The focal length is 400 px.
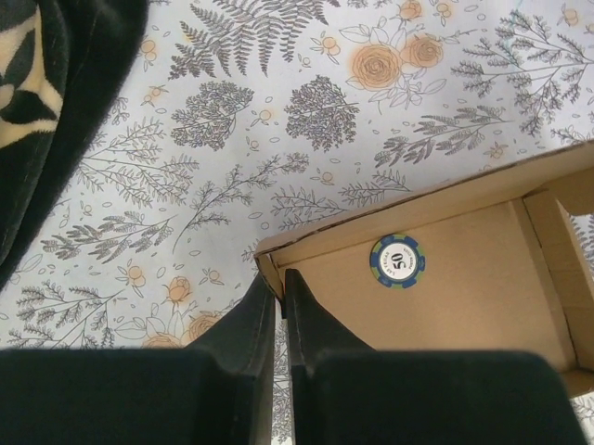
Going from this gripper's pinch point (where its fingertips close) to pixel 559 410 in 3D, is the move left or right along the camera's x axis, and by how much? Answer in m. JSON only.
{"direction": "right", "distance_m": 0.025}

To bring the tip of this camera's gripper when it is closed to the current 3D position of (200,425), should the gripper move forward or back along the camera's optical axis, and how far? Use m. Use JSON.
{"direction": "back", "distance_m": 0.117}

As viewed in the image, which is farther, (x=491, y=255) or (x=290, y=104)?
(x=290, y=104)

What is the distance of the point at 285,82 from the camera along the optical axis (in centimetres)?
32.9

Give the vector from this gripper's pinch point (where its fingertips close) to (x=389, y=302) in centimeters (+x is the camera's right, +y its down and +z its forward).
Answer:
(7.0, 3.7, 13.5)

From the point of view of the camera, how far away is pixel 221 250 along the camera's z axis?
31.2cm

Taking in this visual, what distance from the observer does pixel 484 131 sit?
31.4cm

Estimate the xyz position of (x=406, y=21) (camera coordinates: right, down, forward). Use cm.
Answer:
(9.1, -16.6, 33.1)

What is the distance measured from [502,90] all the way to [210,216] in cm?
25.3

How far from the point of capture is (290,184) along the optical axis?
0.316 m

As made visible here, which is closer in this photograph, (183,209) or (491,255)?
(491,255)

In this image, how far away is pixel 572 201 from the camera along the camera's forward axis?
0.244m

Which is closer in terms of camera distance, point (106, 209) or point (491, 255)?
point (491, 255)

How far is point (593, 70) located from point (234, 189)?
11.75 inches

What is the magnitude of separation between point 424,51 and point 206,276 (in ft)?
0.828

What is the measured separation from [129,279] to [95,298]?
3.1 cm

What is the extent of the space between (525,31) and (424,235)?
0.193 metres

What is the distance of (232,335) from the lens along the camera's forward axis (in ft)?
0.274

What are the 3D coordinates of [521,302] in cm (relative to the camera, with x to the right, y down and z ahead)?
(15.8, 5.7, 28.2)

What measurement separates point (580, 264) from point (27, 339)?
404 millimetres

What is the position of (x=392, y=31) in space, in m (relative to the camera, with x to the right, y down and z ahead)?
(0.078, -0.157, 0.330)

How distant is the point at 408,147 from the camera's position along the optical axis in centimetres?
31.5

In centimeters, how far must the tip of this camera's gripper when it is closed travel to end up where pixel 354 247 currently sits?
14.6

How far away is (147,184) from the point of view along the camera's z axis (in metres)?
0.323

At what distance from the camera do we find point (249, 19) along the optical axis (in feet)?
1.112
